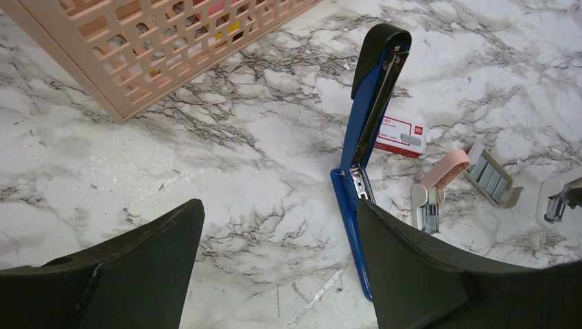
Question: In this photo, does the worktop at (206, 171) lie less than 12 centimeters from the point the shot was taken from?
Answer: Nope

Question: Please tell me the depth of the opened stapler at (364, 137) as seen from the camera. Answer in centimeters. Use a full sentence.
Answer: The opened stapler at (364, 137) is at a depth of 26.8 centimeters.

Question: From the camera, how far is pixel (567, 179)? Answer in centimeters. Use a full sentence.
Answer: The camera sees pixel (567, 179) at a depth of 39.0 centimeters.

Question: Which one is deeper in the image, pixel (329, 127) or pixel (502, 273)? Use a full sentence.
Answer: Of pixel (502, 273) and pixel (329, 127), the one sitting further away is pixel (329, 127).

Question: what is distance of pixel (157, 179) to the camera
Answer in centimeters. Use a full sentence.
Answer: Pixel (157, 179) appears at a camera distance of 27.5 centimeters.

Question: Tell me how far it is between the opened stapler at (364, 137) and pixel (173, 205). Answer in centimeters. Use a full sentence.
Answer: Pixel (173, 205) lies at a distance from the opened stapler at (364, 137) of about 18.6 centimeters.

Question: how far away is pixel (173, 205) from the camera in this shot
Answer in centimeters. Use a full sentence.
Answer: Pixel (173, 205) sits 27.6 centimeters from the camera.

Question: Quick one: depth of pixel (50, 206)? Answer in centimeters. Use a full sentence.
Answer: The distance between the camera and pixel (50, 206) comes out to 24.8 centimeters.

